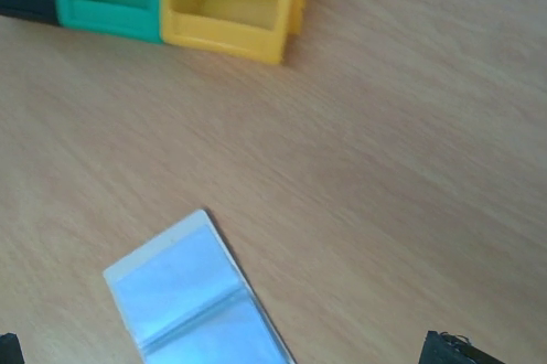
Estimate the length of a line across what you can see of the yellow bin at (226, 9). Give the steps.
Real size ≈ 12.6 cm
Edges: (161, 3), (304, 3)
Size in the image = 304 - 161 = 143 px
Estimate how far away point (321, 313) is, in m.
0.327
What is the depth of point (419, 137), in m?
0.355
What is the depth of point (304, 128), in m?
0.380
